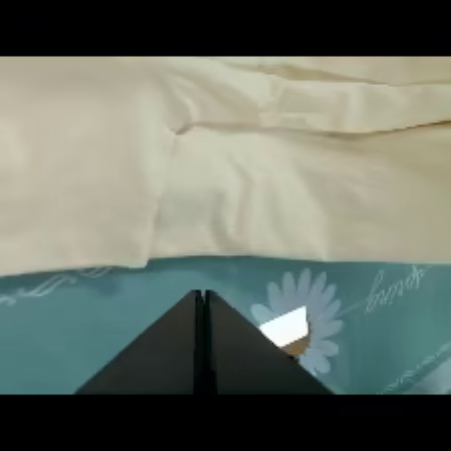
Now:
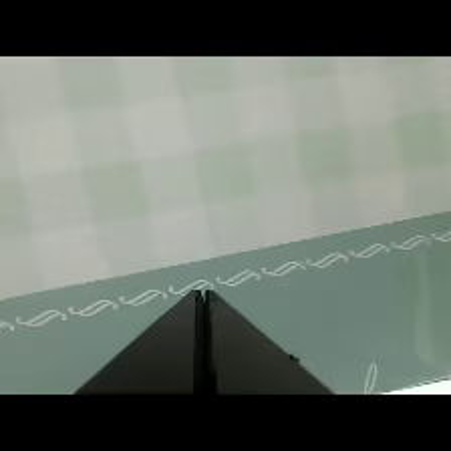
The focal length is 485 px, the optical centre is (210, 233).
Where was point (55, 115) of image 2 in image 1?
out of view
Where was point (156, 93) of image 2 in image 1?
out of view
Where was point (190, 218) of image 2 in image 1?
out of view
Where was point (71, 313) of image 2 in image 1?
out of view
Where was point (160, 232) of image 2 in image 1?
out of view
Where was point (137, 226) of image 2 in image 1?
out of view
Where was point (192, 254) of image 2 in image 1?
out of view
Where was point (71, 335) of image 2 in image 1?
out of view
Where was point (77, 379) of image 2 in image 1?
out of view
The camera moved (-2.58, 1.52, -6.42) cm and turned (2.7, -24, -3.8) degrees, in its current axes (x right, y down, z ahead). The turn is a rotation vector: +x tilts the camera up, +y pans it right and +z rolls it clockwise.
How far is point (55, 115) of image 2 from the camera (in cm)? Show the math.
Same point in image 1: out of view, so can't triangulate
Depth by eye ≈ 32.2 cm
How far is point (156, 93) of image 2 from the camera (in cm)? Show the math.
Same point in image 1: out of view, so can't triangulate
Depth by eye ≈ 33.4 cm
